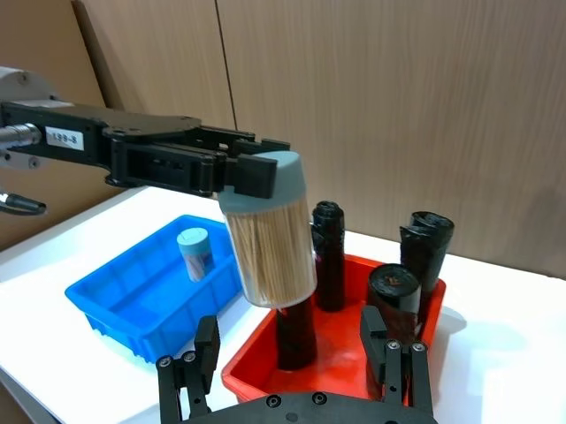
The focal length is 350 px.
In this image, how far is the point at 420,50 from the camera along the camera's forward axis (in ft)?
1.55

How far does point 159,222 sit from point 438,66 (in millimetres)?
622

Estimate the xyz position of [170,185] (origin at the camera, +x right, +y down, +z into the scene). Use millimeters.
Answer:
(-51, -12, 161)

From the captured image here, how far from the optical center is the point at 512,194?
49.7cm

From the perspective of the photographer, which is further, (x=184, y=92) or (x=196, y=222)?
(x=184, y=92)

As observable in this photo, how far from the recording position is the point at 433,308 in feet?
1.30

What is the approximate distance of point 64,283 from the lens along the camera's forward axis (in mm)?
620

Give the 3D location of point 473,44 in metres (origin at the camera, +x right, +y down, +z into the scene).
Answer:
(0.244, -0.214, 0.439)

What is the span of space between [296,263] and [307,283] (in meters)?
0.02

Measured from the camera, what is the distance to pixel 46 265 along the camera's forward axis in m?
0.68

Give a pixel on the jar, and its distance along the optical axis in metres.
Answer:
[270, 242], 0.186 metres

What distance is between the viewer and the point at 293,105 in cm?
61.8

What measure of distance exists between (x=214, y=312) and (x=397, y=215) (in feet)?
1.14

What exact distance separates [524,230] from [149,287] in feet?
1.95

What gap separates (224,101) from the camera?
2.275 feet

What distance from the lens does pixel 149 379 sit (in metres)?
0.43

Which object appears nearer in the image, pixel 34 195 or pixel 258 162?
pixel 258 162

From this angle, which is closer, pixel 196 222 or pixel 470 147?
pixel 470 147
